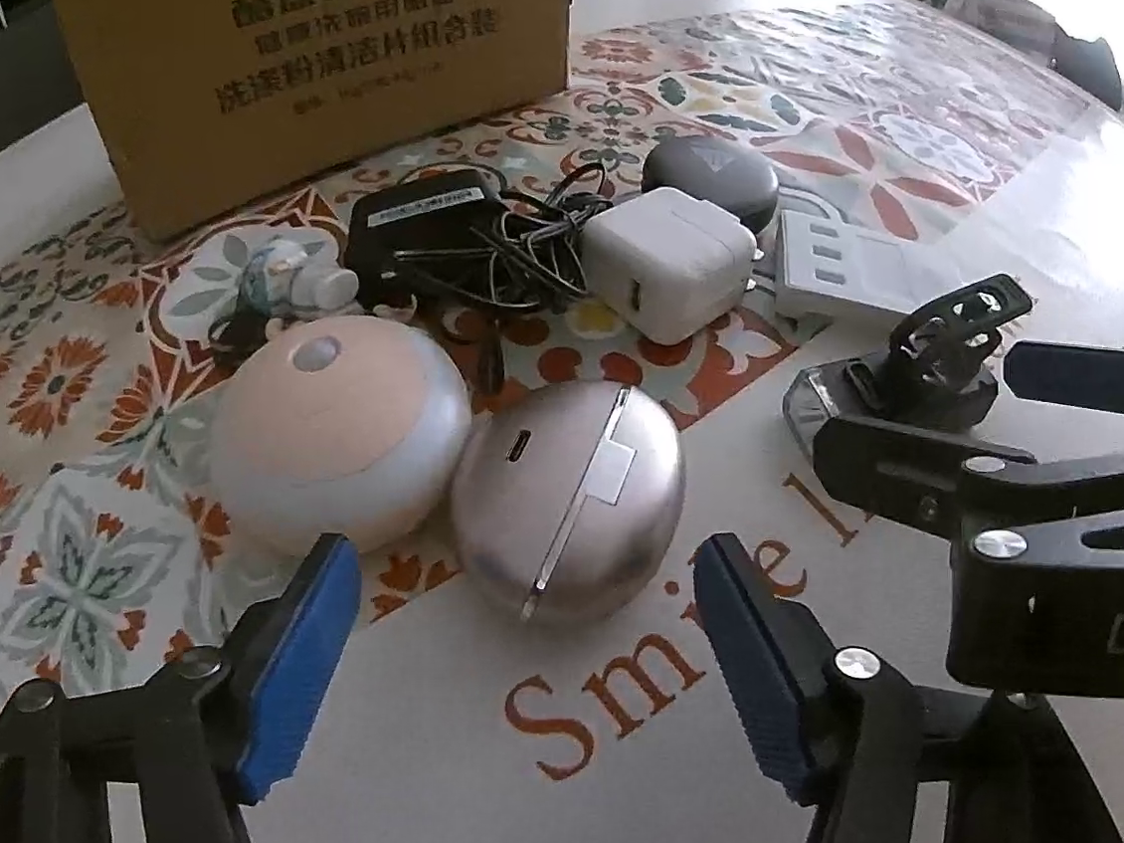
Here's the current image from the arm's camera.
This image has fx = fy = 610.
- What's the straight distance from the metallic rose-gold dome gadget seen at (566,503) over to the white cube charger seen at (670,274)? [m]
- A straight line from the metallic rose-gold dome gadget seen at (566,503) to the white cube charger seen at (670,274) would be 0.080 m long.
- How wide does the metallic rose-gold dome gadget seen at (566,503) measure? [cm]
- The metallic rose-gold dome gadget seen at (566,503) has a width of 5.3 cm.
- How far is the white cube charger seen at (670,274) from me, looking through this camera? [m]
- The white cube charger seen at (670,274) lies at roughly 0.170 m from the camera.
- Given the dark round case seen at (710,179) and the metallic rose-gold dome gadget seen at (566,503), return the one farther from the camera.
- Of the dark round case seen at (710,179) and the metallic rose-gold dome gadget seen at (566,503), the one with the larger depth is the dark round case.
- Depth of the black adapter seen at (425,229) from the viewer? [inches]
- The black adapter seen at (425,229) has a depth from the camera of 7.2 in.
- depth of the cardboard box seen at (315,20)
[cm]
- The cardboard box seen at (315,20) is at a depth of 21.0 cm.
